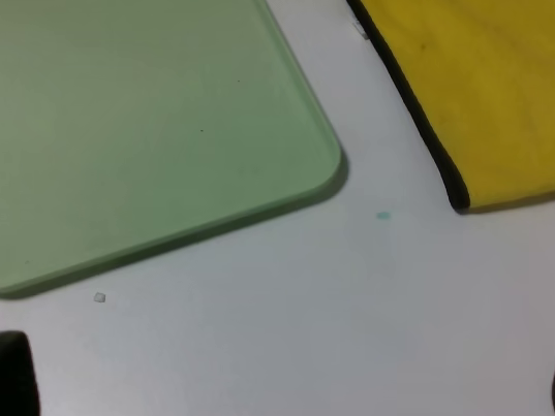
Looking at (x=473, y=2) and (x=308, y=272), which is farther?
(x=473, y=2)

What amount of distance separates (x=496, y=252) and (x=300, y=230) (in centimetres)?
12.5

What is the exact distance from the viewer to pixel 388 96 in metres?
0.480

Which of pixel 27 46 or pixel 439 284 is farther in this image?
pixel 27 46

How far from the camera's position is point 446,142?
1.472 ft

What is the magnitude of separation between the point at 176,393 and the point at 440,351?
15.7 cm

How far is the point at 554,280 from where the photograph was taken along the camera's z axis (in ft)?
1.286

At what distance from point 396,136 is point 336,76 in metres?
0.073

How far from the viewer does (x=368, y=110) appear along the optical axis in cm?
47.3

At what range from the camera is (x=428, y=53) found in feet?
1.629

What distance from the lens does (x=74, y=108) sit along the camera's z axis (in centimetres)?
49.0

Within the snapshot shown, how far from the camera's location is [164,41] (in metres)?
0.524

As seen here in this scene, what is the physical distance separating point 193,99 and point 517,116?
23.9cm

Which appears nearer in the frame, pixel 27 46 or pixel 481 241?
pixel 481 241

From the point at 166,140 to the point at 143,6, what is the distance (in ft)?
0.504

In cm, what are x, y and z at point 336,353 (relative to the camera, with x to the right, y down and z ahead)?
(3.5, 8.7, 37.5)

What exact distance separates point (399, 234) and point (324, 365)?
4.02 inches

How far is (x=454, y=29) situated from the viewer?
0.507 metres

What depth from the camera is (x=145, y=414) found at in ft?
1.189

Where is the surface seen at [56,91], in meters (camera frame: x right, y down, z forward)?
(-0.177, -0.093, 0.501)

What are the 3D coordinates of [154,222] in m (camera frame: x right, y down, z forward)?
(-0.085, 0.010, 0.430)
